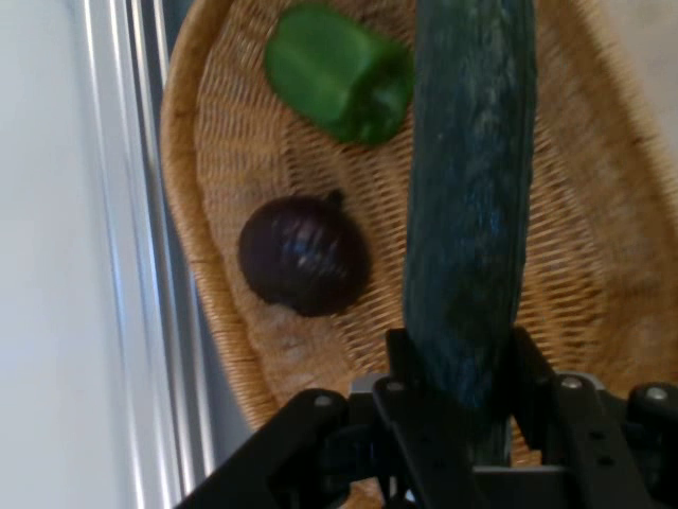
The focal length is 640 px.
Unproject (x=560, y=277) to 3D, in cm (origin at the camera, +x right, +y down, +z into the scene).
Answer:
(12.5, 1.3, 36.5)

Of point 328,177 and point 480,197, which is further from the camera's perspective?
point 328,177

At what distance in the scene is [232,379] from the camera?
1.225 feet

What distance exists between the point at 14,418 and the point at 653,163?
510mm

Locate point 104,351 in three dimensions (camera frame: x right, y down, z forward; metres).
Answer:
(-0.197, 0.082, 0.541)

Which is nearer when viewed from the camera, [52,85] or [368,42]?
[368,42]

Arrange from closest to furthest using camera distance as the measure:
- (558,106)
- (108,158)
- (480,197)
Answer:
1. (480,197)
2. (558,106)
3. (108,158)

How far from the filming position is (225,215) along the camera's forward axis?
0.401m

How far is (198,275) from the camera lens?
0.377m

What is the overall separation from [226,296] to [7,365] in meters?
0.260

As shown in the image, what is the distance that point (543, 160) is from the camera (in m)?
0.366

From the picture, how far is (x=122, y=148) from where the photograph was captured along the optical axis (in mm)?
504

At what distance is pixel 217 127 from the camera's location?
1.328 feet

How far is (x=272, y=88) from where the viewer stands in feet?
1.323

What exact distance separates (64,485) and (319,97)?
1.336 feet

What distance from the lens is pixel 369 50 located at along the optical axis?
359 millimetres

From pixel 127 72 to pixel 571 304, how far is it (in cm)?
36.1

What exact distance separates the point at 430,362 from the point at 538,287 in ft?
0.750

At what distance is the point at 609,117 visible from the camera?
1.069ft

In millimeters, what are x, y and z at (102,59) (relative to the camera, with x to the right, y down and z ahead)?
(-184, -151, 503)

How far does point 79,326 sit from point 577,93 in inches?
16.72

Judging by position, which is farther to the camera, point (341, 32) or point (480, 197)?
point (341, 32)

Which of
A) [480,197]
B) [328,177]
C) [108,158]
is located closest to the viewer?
[480,197]
